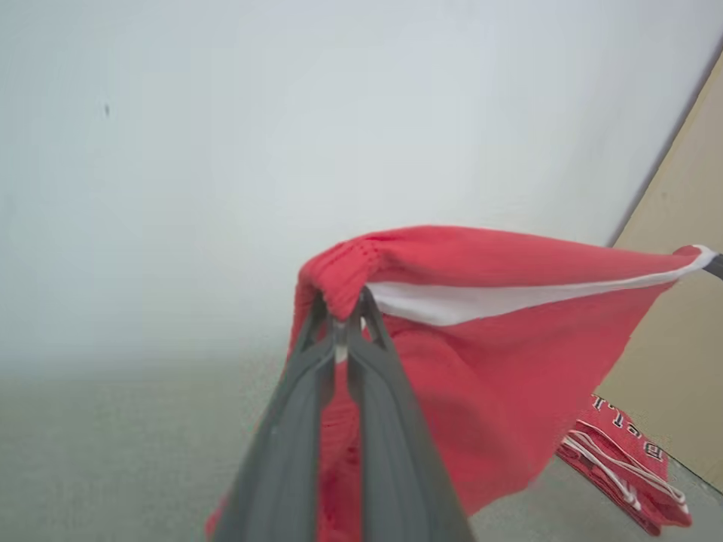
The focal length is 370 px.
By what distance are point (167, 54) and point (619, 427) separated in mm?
711

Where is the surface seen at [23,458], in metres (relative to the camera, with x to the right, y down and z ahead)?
(-0.273, 0.152, 0.258)

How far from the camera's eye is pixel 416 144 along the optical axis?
2.124 ft

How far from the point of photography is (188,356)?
0.542 metres

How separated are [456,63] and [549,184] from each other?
44.6cm

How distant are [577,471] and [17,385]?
2.333 ft

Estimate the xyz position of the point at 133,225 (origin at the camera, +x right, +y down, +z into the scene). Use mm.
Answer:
(-280, -57, 428)

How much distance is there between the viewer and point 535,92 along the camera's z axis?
2.564 ft

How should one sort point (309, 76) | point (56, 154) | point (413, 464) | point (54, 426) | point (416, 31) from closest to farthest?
point (413, 464) < point (54, 426) < point (56, 154) < point (309, 76) < point (416, 31)

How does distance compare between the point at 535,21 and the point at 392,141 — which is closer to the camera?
the point at 392,141

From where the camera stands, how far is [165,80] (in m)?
0.393

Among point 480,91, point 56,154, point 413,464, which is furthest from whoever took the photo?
point 480,91

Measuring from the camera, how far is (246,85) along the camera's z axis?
17.62 inches

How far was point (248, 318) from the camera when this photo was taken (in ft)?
1.908

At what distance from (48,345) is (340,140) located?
48.4 cm

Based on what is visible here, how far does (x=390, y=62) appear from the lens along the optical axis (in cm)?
55.4

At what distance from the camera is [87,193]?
0.386m

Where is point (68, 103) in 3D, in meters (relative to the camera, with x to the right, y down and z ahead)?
(-0.299, -0.173, 0.348)

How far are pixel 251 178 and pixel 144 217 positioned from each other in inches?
5.78

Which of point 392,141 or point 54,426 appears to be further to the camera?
point 392,141

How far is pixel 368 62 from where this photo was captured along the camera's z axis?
53.4 centimetres

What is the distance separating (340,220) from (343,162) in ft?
0.305

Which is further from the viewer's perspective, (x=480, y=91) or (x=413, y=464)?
(x=480, y=91)
